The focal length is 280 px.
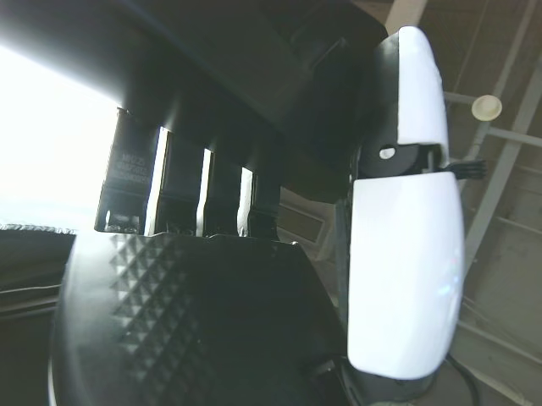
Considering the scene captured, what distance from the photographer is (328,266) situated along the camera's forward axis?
1.869 meters

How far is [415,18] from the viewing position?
5.037ft

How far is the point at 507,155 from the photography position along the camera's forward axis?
170.3cm

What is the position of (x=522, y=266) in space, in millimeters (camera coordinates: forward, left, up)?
(1843, -1628, -294)

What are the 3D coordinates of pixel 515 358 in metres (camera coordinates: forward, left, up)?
(1.939, -1.679, -0.963)

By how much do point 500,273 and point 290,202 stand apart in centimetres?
150.9

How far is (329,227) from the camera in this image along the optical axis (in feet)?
6.005

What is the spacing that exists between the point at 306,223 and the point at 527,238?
1.461 m

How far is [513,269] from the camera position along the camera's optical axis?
185.5 centimetres

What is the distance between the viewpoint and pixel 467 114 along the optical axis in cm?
163.6

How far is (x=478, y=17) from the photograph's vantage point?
1.656 meters

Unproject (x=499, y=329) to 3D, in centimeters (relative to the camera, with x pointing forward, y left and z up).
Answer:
(193.9, -155.0, -75.1)

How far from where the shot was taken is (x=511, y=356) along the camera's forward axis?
1.947 m

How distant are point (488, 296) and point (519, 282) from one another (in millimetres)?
219

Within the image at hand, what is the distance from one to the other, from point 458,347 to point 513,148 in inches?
55.90

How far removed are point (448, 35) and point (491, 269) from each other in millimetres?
1532

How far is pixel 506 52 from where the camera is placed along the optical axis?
1638 mm
